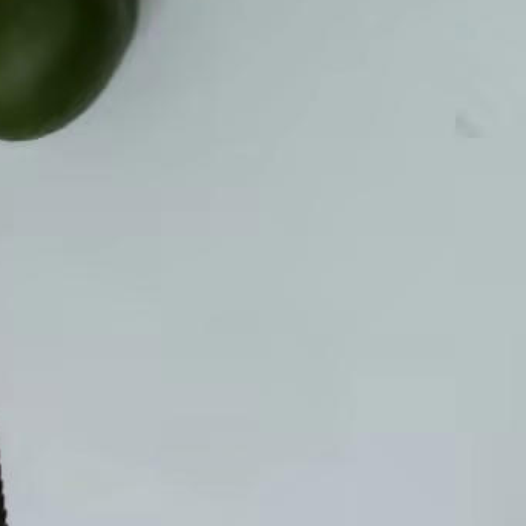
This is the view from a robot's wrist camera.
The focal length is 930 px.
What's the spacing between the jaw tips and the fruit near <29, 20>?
About 15.3cm
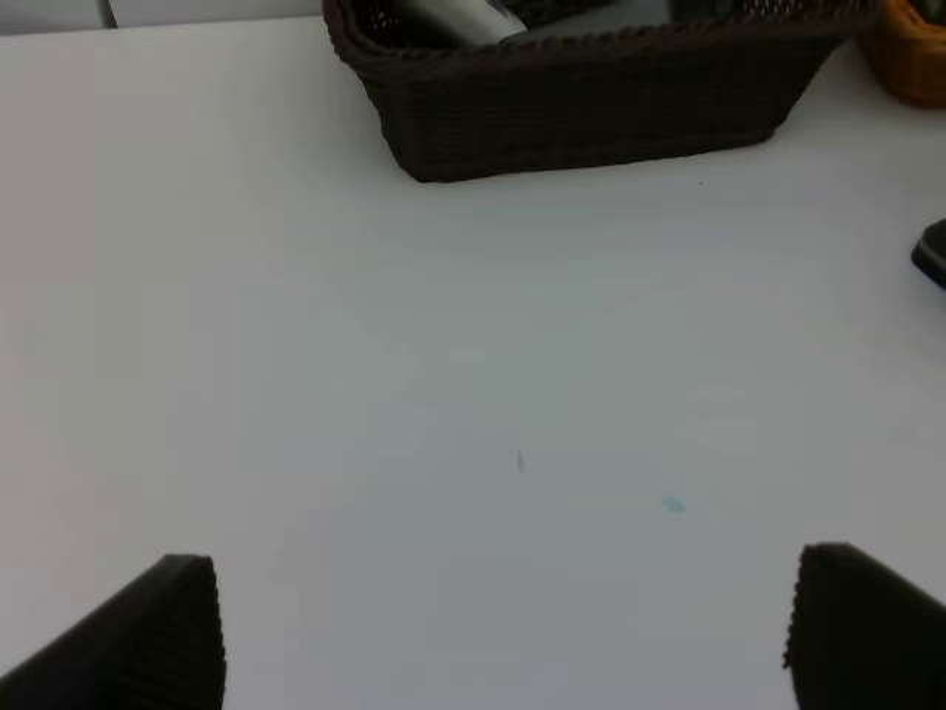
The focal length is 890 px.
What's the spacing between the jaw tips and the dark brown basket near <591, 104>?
About 42.2cm
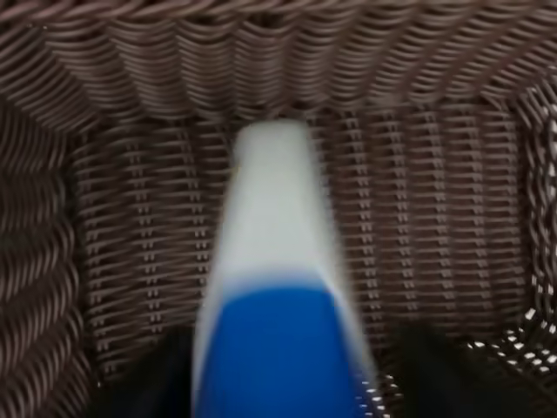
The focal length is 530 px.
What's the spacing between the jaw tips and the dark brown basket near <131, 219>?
About 14.7cm
